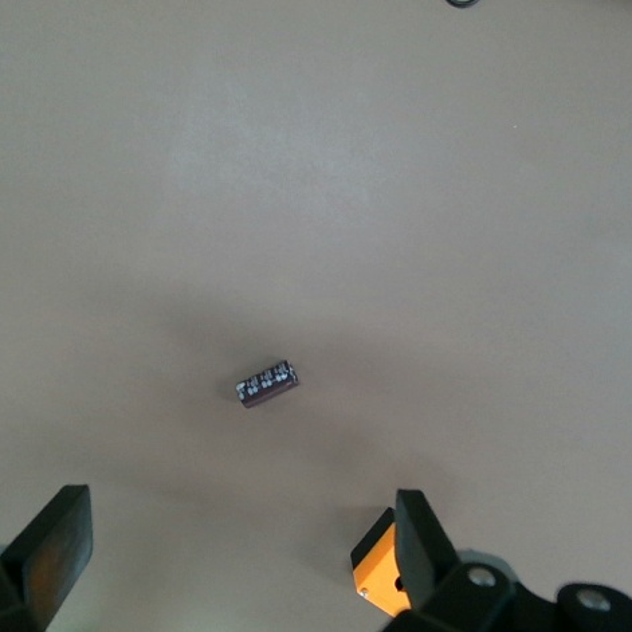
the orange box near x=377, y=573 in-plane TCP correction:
Right: 0.11m and down: 0.25m.
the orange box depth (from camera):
0.54m.
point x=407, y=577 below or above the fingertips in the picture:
Below.
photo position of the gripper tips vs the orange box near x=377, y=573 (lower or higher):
Higher.
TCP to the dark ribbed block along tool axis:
0.38m.
